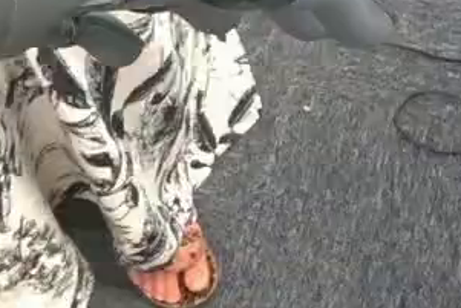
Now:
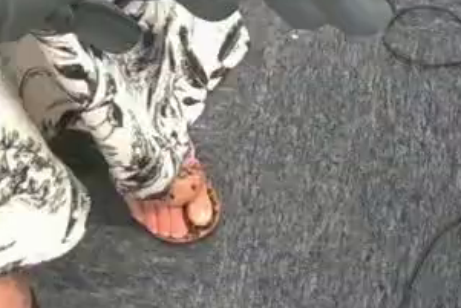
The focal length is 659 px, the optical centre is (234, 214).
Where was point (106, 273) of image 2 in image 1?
out of view
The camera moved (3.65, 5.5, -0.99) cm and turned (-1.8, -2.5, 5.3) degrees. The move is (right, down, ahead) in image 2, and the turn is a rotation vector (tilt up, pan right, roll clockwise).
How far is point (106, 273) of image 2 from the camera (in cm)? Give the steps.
Same point in image 1: out of view, so can't triangulate
Estimated depth ≈ 73.9 cm
